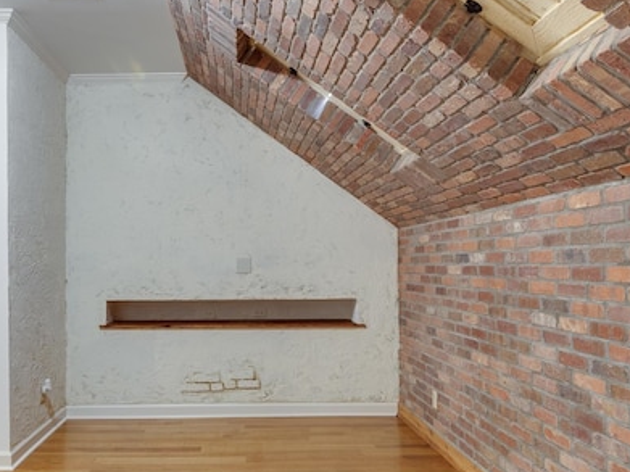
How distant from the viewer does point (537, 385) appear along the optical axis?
92.1 inches

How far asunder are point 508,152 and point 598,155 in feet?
1.21

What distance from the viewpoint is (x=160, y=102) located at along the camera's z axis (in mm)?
3952

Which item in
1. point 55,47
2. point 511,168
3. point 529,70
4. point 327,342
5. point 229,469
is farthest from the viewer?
point 327,342

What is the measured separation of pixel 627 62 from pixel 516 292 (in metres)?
1.31

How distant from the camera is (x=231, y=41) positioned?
2862mm

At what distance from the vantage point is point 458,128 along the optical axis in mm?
2230

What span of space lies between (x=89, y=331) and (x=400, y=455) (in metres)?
2.36

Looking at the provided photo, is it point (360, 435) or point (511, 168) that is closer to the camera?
point (511, 168)

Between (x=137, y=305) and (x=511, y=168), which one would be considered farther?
(x=137, y=305)

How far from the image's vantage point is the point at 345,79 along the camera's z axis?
2.46 metres

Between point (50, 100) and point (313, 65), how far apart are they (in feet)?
6.85

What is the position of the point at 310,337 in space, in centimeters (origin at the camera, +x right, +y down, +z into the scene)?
(-4, 78, 399)

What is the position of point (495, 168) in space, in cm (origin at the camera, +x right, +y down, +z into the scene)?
(75, -28, 235)

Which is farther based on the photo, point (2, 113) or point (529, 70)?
point (2, 113)

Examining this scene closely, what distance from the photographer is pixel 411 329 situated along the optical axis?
3858 millimetres

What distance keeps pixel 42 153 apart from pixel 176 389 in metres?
1.92

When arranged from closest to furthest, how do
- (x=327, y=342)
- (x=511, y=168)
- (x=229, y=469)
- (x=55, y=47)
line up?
1. (x=511, y=168)
2. (x=229, y=469)
3. (x=55, y=47)
4. (x=327, y=342)

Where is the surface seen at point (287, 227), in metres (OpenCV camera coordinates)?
(-0.22, -0.06, 4.02)

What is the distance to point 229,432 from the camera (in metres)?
3.49

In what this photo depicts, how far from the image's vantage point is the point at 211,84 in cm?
378

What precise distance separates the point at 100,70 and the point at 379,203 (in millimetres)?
2237

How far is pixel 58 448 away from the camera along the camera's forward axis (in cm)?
310
